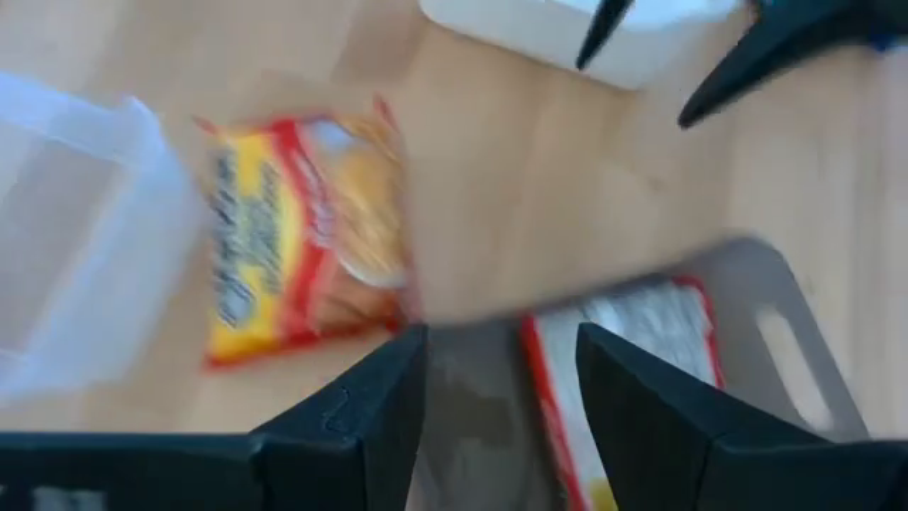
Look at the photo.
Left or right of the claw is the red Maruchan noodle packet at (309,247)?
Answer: left
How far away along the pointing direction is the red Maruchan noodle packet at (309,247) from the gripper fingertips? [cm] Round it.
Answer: 13
